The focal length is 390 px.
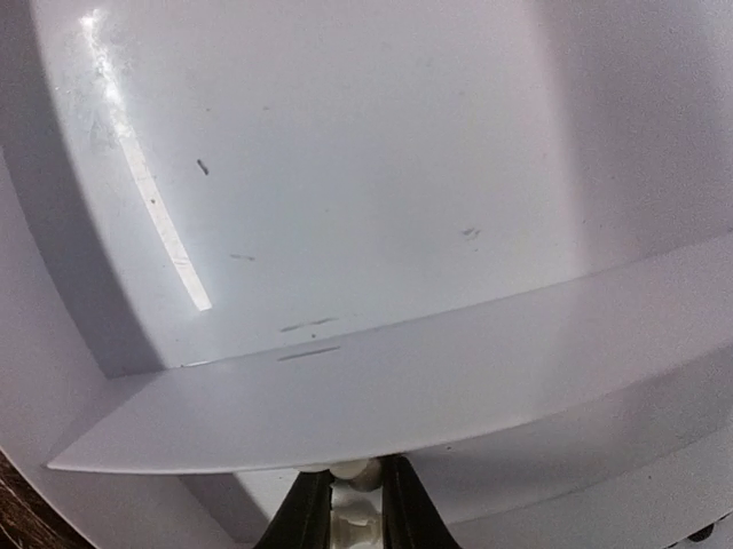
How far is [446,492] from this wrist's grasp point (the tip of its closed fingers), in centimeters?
2.8

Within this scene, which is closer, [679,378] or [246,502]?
[679,378]

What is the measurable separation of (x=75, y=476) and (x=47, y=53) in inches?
3.66

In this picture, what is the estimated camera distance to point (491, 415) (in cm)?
4.9

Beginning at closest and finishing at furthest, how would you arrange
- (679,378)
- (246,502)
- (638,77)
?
(638,77)
(679,378)
(246,502)

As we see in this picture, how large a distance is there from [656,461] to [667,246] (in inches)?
3.20

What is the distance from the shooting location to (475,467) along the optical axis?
94 mm

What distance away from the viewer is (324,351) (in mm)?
75

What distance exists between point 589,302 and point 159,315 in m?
0.086

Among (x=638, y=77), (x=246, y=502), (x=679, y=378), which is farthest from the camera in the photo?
(x=246, y=502)

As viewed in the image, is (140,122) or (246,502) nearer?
(140,122)

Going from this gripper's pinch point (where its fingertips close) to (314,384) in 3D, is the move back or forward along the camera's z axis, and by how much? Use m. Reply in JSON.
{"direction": "back", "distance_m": 0.027}

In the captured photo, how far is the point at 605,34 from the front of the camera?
0.170 feet

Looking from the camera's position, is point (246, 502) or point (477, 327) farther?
point (246, 502)

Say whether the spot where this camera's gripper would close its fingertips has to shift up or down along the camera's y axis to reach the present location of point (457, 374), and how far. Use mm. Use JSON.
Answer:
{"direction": "up", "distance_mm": 36}

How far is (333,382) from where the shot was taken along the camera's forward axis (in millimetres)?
66

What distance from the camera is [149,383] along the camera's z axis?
0.080 meters

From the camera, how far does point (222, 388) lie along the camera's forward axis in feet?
0.237

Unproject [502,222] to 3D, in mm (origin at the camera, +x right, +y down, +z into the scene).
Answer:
(26, -10, 67)

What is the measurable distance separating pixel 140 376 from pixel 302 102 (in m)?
0.073

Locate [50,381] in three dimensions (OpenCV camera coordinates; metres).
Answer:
(-0.070, 0.024, 0.069)

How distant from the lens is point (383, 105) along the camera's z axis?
0.060 metres

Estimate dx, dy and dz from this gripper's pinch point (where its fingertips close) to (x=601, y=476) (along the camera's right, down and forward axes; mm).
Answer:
(78, 13, 4)

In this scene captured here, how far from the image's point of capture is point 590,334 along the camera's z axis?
5.6 cm

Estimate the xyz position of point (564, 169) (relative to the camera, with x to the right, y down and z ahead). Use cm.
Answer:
(3.8, -1.9, 6.3)
